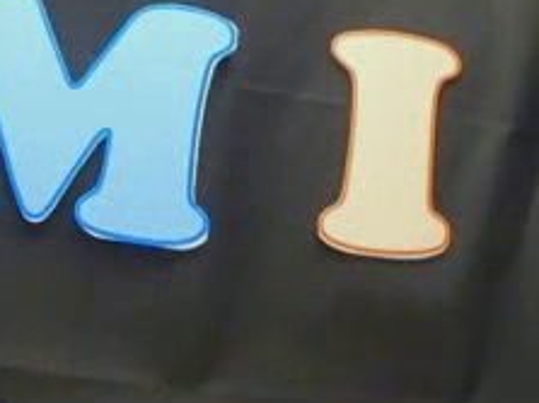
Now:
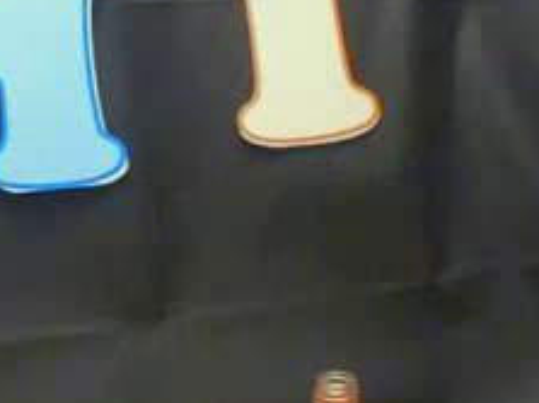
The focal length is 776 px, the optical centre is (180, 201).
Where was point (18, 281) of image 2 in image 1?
[74, 318]
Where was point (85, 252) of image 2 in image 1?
[145, 307]
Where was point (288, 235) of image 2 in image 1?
[336, 335]
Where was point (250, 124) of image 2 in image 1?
[328, 225]
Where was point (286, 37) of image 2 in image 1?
[380, 152]
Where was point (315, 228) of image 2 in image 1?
[363, 334]
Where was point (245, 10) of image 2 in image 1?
[349, 119]
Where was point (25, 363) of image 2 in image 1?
[58, 396]
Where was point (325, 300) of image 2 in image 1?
out of view
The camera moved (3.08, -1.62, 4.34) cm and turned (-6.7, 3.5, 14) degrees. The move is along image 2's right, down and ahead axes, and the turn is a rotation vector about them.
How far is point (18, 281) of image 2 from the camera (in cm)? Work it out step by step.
Same point in image 1: (74, 318)
Lens distortion: too large to triangulate
Depth by eye ≈ 80.7 cm
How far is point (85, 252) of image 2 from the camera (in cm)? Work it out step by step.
Same point in image 1: (145, 307)
Lens distortion: too large to triangulate
Depth by eye ≈ 82.1 cm
